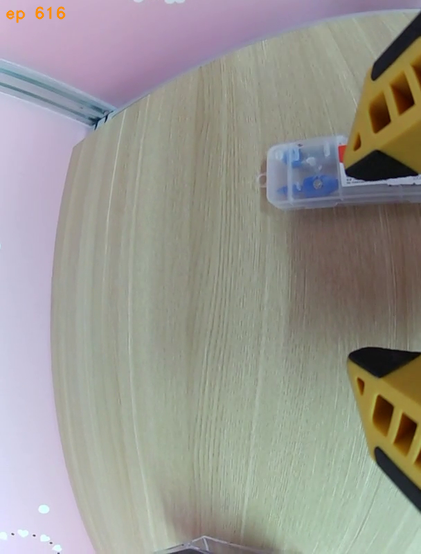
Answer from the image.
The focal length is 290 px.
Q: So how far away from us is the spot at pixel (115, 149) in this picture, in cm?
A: 30.8
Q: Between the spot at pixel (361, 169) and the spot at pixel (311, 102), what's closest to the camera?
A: spot at pixel (361, 169)
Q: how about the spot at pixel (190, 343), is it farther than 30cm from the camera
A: No
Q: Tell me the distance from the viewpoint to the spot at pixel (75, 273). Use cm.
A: 32.4
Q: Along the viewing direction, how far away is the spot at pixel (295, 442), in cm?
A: 15.3
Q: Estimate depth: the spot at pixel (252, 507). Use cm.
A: 15.8
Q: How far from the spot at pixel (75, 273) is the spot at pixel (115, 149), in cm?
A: 15.5
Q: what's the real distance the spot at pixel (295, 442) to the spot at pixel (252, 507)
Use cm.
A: 7.5
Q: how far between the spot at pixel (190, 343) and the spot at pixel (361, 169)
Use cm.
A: 16.8
